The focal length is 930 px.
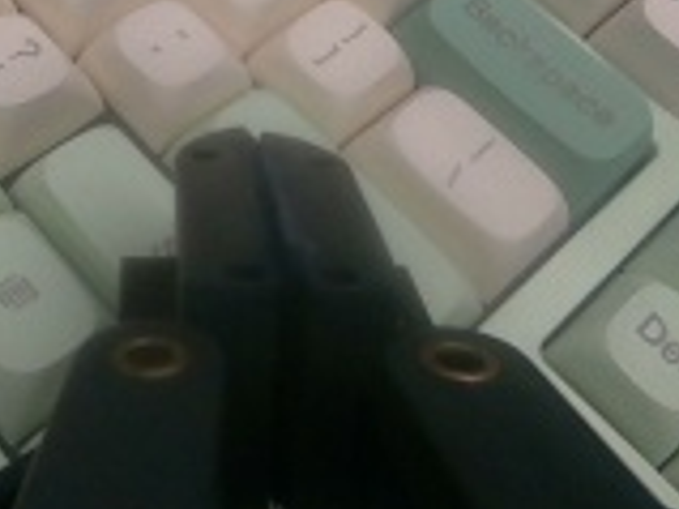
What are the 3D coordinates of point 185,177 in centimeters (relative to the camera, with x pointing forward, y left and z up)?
(9.1, 1.5, 0.8)

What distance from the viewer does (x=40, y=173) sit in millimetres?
105

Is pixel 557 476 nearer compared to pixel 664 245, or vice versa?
pixel 557 476

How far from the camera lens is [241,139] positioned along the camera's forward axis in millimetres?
100

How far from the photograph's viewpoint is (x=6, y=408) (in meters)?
0.096

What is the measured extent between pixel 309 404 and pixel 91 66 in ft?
0.205

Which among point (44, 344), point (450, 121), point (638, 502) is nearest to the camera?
point (638, 502)

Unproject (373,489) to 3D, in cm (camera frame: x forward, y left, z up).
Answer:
(7.7, -0.2, -1.9)

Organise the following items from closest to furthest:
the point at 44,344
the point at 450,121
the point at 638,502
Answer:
the point at 638,502 → the point at 44,344 → the point at 450,121

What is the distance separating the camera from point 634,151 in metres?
0.134

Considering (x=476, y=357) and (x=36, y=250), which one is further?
(x=36, y=250)

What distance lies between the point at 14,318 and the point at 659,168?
0.092 m

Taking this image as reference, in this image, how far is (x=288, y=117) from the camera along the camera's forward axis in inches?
4.74

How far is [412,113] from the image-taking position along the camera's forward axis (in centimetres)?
12.4

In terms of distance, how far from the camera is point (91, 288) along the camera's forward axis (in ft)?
0.335

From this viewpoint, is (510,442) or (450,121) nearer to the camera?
(510,442)

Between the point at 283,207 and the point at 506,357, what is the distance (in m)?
0.025

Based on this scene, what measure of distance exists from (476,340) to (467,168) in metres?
0.051

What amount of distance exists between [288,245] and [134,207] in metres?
0.028

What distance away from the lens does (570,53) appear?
134 millimetres

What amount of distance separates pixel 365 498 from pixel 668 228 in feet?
0.235

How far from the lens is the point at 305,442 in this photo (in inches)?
3.04

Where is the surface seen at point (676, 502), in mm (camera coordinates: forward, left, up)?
(118, -38, -28)
